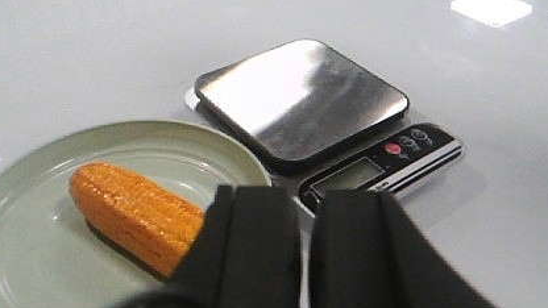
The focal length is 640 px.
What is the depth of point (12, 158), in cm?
50.6
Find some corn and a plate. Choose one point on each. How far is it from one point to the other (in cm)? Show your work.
Corn: at (138, 215), depth ≈ 39.6 cm
Plate: at (36, 270), depth ≈ 40.4 cm
Offset in the image plane ≈ 7.4 cm
Depth offset = 40.4 - 39.6 = 0.8 cm
Distance = √(offset in the image plane² + depth offset²) = √(7.4² + 0.8²) = 7.4 cm
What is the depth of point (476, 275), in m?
0.42
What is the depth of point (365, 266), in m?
0.09
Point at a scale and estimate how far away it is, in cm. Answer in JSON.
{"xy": [323, 123], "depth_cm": 49.2}
